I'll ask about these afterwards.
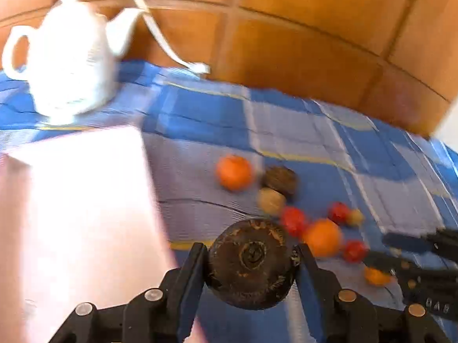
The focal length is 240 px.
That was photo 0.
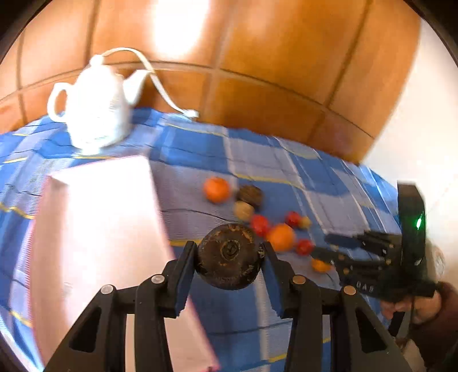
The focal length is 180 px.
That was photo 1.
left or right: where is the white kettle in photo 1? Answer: left
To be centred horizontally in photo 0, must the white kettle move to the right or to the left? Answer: right
